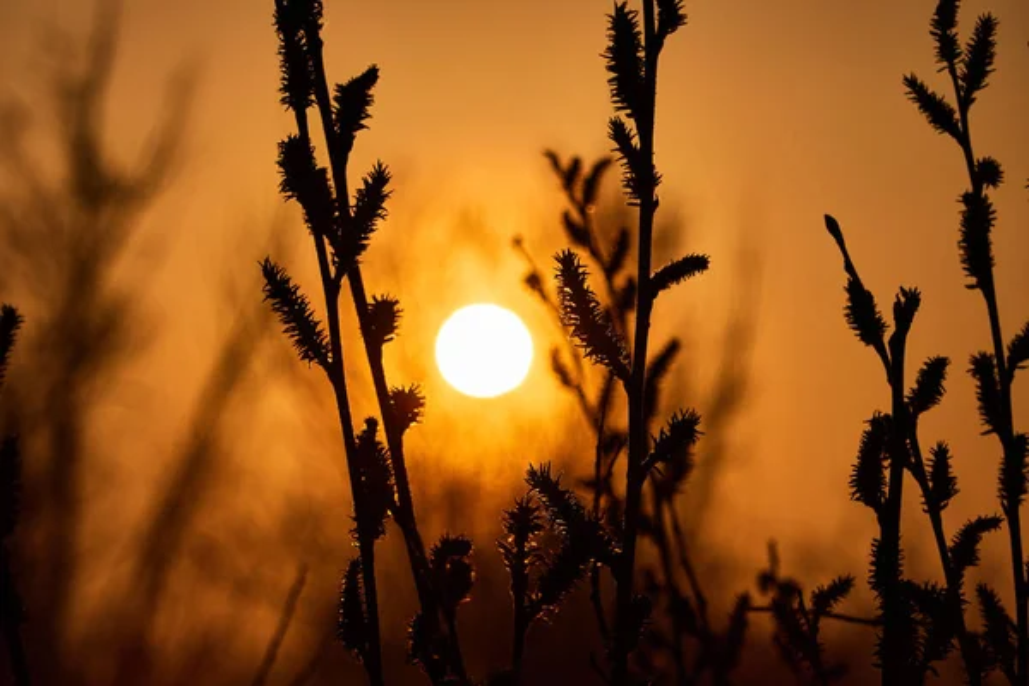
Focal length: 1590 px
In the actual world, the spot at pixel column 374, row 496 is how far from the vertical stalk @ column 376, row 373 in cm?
5.2 cm.

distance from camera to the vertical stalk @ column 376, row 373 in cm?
63.9 cm.

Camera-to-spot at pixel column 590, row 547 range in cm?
63.8 cm.

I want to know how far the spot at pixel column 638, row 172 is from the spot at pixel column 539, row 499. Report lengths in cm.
14.5 cm.

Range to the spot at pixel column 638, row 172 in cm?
67.4 cm.

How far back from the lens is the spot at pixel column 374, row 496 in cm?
65.1 cm.

